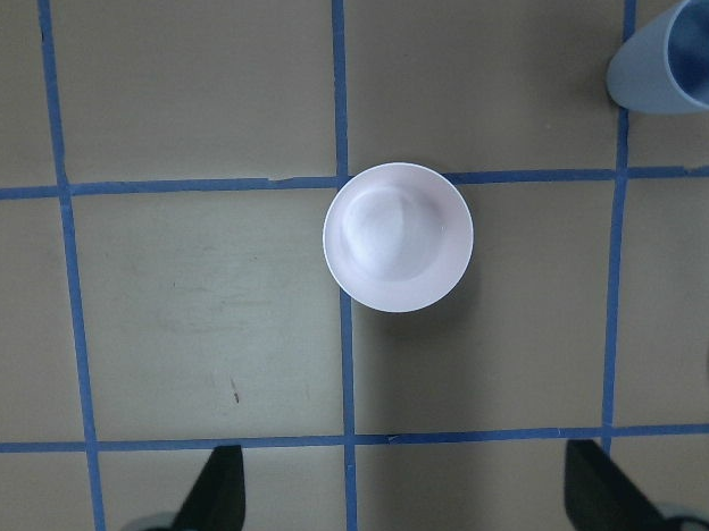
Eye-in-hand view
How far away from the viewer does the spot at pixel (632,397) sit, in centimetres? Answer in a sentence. The estimated depth of the spot at pixel (632,397) from the camera is 48.3 cm.
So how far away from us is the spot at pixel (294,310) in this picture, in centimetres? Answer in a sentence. The range from the camera to the spot at pixel (294,310) is 47.1 cm.
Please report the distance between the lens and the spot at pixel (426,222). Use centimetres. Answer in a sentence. From the viewpoint of this photo, the spot at pixel (426,222) is 45.1 cm away.
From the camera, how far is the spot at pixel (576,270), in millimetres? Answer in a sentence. From the lens, the spot at pixel (576,270) is about 464 mm away.
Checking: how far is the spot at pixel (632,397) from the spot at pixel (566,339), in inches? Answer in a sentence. As the crow flies, the spot at pixel (632,397) to the spot at pixel (566,339) is 3.4 in.
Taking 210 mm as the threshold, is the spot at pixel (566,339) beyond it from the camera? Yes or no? Yes
